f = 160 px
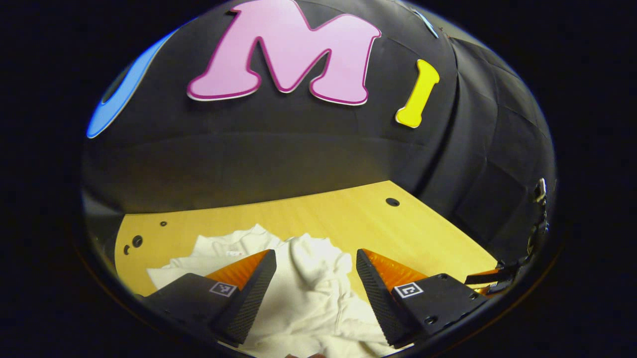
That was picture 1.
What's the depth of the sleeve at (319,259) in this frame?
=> 30.4 cm
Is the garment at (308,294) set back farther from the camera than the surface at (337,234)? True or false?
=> False
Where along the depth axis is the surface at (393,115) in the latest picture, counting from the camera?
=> 38.9 cm
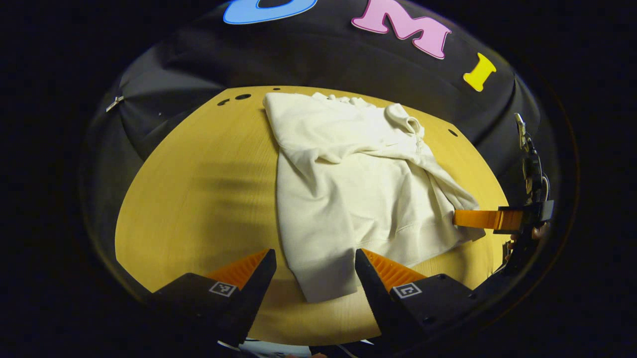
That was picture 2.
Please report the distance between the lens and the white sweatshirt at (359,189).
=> 21.7 cm
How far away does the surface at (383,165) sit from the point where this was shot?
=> 25.1 cm
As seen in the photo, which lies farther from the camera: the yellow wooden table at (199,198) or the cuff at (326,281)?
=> The yellow wooden table
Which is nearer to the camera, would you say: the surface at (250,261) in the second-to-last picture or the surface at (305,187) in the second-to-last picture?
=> The surface at (250,261) in the second-to-last picture
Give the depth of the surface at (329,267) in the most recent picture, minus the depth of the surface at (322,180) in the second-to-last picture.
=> -31.8 cm
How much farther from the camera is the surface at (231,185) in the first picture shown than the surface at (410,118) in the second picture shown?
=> 5.1 cm
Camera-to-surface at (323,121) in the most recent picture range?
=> 28.3 cm
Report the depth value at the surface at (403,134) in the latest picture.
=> 30.0 cm
